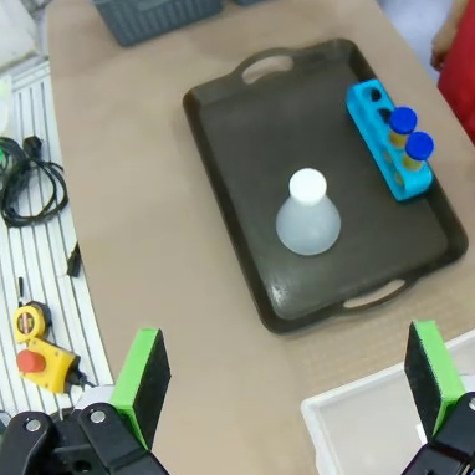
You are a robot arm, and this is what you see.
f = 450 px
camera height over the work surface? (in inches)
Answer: The camera is at 22.7 in.
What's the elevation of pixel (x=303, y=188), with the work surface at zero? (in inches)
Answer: Its height is 5.8 in.
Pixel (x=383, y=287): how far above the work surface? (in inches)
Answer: It's 0.0 in up.
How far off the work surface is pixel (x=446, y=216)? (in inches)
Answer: Its height is 0.7 in.
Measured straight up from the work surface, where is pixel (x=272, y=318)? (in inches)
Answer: Its height is 0.6 in.
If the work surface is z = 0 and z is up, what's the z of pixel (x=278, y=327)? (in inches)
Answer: It's 0.9 in up.
